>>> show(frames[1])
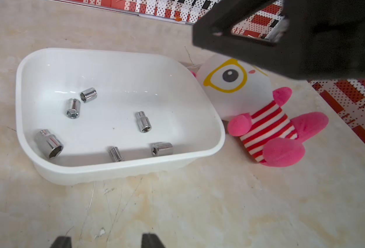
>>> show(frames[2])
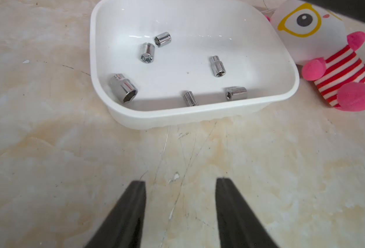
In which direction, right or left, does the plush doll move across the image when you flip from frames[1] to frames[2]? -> right
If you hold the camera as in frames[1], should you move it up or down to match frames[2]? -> down
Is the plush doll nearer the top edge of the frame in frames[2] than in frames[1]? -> yes
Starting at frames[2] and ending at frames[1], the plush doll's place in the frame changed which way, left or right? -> left
